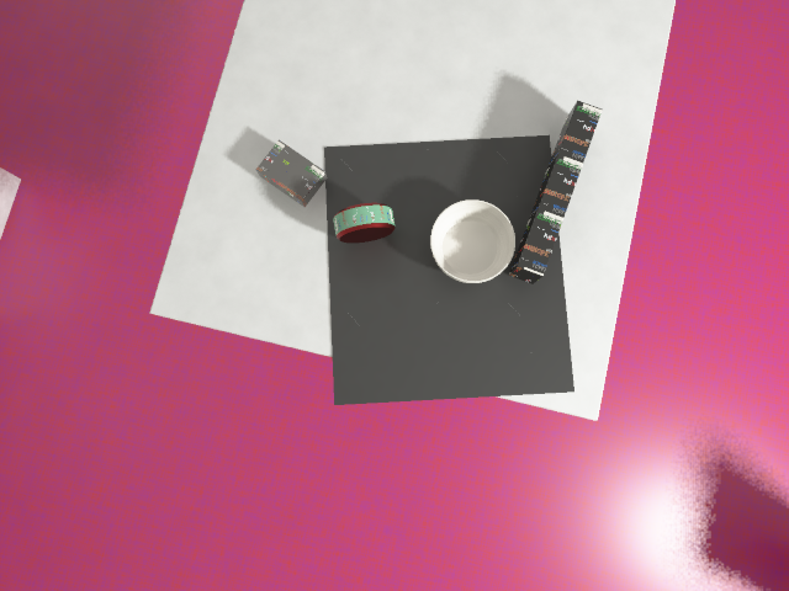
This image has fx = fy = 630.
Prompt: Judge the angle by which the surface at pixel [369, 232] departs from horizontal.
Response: ~88°.

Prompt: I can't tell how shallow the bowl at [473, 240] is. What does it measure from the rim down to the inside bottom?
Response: ~4.1 centimetres.

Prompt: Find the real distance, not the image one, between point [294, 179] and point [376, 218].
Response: ~15.2 centimetres.

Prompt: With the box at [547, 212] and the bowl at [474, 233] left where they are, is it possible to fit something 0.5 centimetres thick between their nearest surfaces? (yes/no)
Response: Yes.

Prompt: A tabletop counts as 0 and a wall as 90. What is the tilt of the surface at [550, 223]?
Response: ~0°.

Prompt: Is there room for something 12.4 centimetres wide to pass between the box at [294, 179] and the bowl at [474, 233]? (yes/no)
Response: Yes.

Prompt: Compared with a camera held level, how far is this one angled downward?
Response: ~81°.

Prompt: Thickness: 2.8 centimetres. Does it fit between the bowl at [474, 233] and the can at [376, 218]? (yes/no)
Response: Yes.

